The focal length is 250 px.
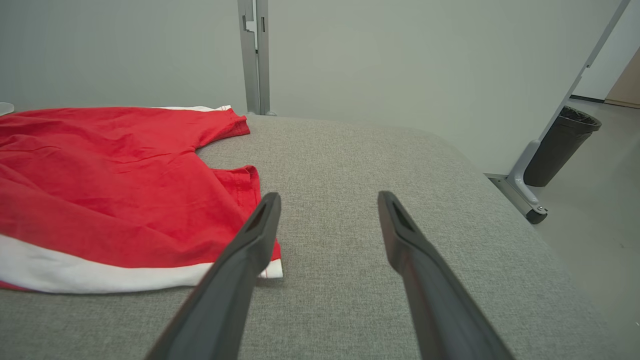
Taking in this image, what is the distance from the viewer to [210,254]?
0.612 feet

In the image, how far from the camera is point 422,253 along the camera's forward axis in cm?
7.3

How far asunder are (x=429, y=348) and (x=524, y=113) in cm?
99.2

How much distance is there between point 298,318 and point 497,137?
0.94 meters

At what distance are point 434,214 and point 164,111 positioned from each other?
426mm

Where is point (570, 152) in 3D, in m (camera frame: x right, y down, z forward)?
(0.970, -0.104, 0.923)

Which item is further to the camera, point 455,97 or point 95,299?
point 455,97

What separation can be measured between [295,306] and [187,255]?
9.1 centimetres

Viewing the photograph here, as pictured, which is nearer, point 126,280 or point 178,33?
point 126,280

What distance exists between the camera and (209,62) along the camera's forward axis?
680mm

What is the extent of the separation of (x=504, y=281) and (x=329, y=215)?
6.70 inches

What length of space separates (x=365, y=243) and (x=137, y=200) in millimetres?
221

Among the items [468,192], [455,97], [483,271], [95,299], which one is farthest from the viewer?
[455,97]

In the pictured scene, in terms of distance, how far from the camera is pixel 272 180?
0.28m

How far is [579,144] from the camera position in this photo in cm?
90.2

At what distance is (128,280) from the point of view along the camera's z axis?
17.4 cm

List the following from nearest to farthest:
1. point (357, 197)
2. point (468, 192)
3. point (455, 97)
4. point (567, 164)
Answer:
point (357, 197)
point (468, 192)
point (455, 97)
point (567, 164)

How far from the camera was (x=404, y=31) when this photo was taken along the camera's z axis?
25.42 inches

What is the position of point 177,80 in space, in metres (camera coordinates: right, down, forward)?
(-0.417, -0.286, 0.705)

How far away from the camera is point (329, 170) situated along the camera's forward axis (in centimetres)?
31.6

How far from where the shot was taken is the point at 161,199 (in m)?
0.24

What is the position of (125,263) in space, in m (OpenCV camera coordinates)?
(-0.149, 0.065, 0.183)

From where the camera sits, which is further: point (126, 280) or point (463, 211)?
point (463, 211)
